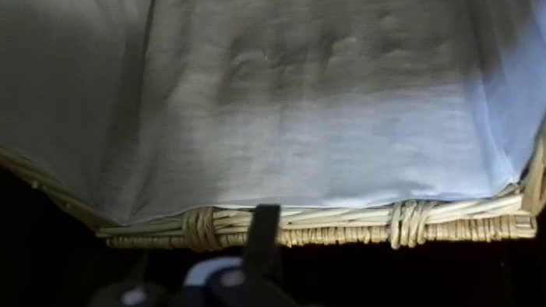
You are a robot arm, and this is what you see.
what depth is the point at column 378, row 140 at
approximately 46.0 centimetres
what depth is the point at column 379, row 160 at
approximately 45.3 centimetres
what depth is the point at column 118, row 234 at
approximately 49.9 centimetres
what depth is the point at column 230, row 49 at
approximately 52.7 centimetres
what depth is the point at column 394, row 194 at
approximately 43.8 centimetres
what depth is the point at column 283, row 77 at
approximately 50.5 centimetres
